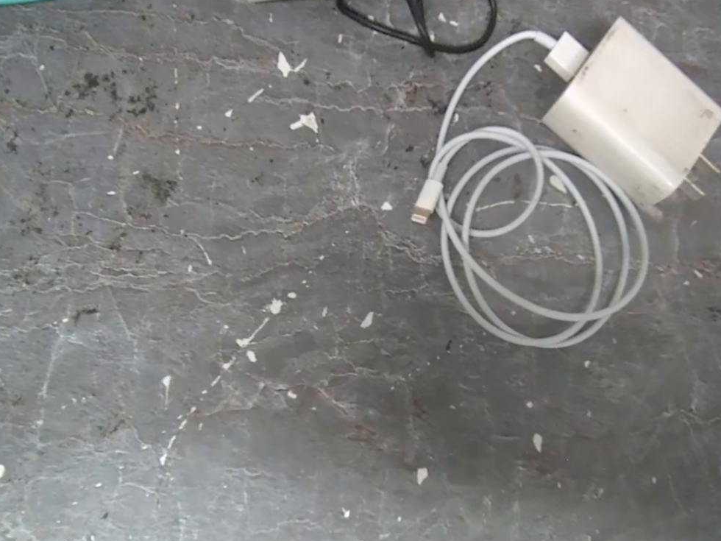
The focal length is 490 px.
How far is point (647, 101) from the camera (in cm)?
20.0
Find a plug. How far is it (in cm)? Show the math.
Position in the image: (637, 119)
Edge pixels: (555, 46), (693, 166)
Span in pixels = √((693 - 555)² + (166 - 46)²) = 183 px
Real span ≈ 7.3 cm
Distance from the camera = focal length × real span / span in pixels = 490 × 7.3 / 183 = 19.5 cm
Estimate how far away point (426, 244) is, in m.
0.207
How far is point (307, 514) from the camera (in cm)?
19.0
